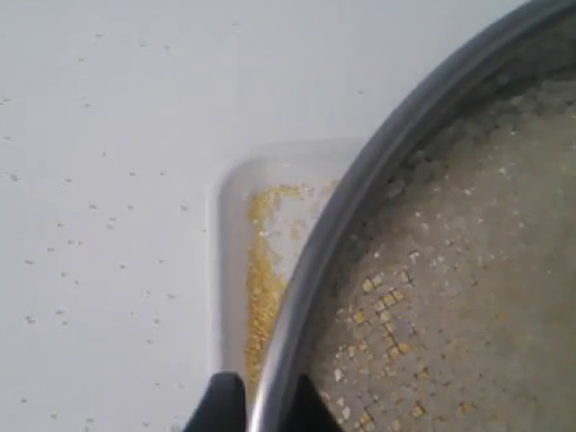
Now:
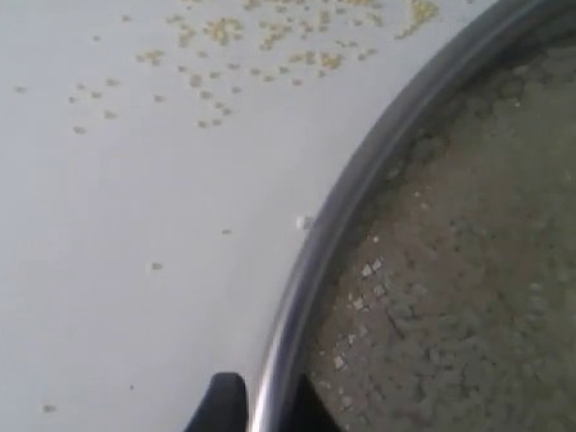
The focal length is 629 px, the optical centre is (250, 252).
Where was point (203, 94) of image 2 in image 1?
out of view
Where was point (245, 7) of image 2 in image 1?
out of view
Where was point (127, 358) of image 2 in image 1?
out of view
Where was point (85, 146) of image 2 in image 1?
out of view
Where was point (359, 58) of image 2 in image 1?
out of view
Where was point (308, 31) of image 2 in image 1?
out of view
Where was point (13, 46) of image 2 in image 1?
out of view
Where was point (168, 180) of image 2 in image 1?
out of view
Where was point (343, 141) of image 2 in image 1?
out of view
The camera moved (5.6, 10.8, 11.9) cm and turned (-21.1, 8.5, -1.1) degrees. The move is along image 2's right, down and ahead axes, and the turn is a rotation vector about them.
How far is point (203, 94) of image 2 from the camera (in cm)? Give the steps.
Match in image 1: out of view, so can't triangulate
Estimated depth: about 15.1 cm
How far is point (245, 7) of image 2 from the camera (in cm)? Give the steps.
Match in image 1: out of view, so can't triangulate
Estimated depth: about 15.4 cm
